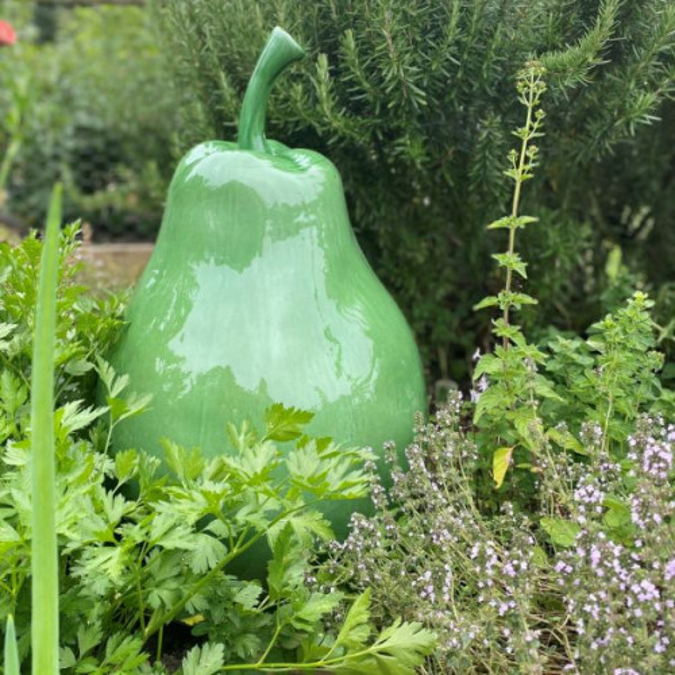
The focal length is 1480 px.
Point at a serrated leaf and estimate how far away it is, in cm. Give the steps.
Pixel: (355, 624)
Endpoints: (347, 648), (367, 589)
Apparent size = sqrt((367 - 347)^2 + (648 - 589)^2) = 62 px
True size ≈ 5.0 cm
Depth = focal length * true size / apparent size = 1480 * 5.0 / 62 = 119.4 cm
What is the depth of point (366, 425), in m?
1.347
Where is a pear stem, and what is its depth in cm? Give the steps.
Pixel: (263, 85)
Endpoints: (243, 149), (284, 30)
Apparent size = sqrt((284 - 243)^2 + (149 - 30)^2) = 126 px
True size ≈ 11.9 cm
Depth = focal length * true size / apparent size = 1480 * 11.9 / 126 = 139.8 cm
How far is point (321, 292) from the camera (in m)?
1.357
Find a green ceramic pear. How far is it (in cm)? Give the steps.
Pixel: (265, 300)
Endpoints: (273, 33), (338, 531)
Apparent size = sqrt((338 - 273)^2 + (531 - 33)^2) = 502 px
True size ≈ 46.0 cm
Depth = focal length * true size / apparent size = 1480 * 46.0 / 502 = 135.6 cm
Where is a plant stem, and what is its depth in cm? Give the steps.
Pixel: (516, 203)
Endpoints: (505, 348), (529, 76)
Apparent size = sqrt((529 - 505)^2 + (348 - 76)^2) = 273 px
True size ≈ 24.8 cm
Depth = focal length * true size / apparent size = 1480 * 24.8 / 273 = 134.4 cm
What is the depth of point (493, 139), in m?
1.560
